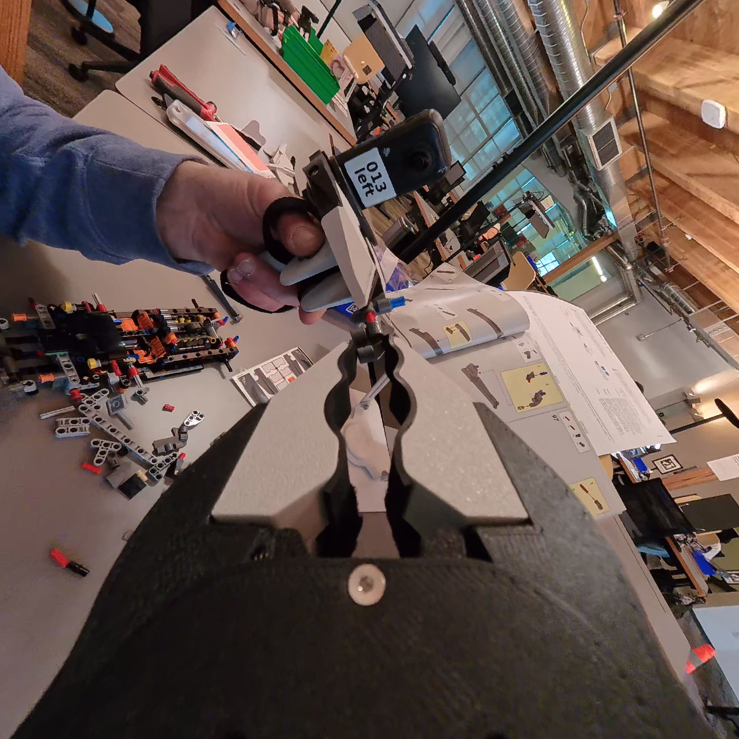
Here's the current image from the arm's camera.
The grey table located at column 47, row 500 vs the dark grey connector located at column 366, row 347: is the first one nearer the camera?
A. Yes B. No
B.

